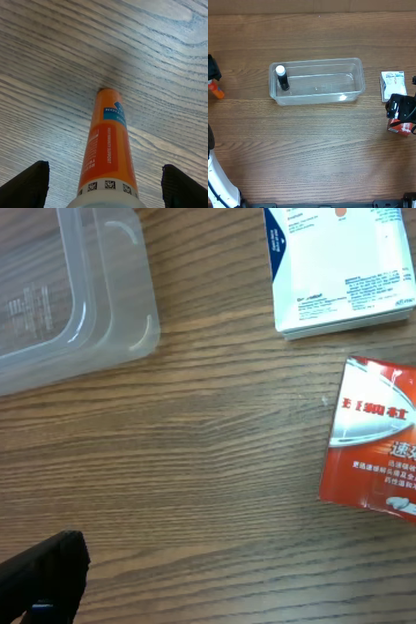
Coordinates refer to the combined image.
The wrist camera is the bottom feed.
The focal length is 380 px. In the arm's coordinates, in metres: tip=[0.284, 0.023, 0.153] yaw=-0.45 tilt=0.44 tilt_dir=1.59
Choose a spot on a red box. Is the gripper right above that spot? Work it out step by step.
Red box: pixel (395, 444)
Going straight down, the gripper lands at: (311, 456)
Gap right in the image ~ 0.049 m
Gap up in the image ~ 0.014 m
Image right, in the arm's axes = (cos(yaw), sin(yaw)) = (cos(-0.45), sin(-0.45)) = (0.900, -0.435)
Image up, in the arm's axes = (-sin(yaw), cos(yaw)) = (0.435, 0.900)
Move = gap right * image right + gap up * image up = 0.049 * (0.900, -0.435) + 0.014 * (0.435, 0.900) = (0.050, -0.009) m
Target = tip + move = (0.284, 0.023) + (0.050, -0.009) = (0.334, 0.014) m
Length of the move = sqrt(0.050**2 + (-0.009)**2) = 0.051 m
Lined up (within 0.02 m)? 0.051 >= 0.02, so no
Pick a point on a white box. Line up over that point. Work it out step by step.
White box: pixel (339, 260)
Going straight down, the gripper lands at: (311, 456)
Gap right in the image ~ 0.017 m
Gap up in the image ~ 0.116 m
Image right, in the arm's axes = (cos(yaw), sin(yaw)) = (cos(-0.45), sin(-0.45)) = (0.900, -0.435)
Image up, in the arm's axes = (-sin(yaw), cos(yaw)) = (0.435, 0.900)
Move = gap right * image right + gap up * image up = 0.017 * (0.900, -0.435) + 0.116 * (0.435, 0.900) = (0.066, 0.097) m
Target = tip + move = (0.284, 0.023) + (0.066, 0.097) = (0.350, 0.120) m
Length of the move = sqrt(0.066**2 + 0.097**2) = 0.117 m
Lined up before moving (within 0.02 m)? 0.117 >= 0.02, so no
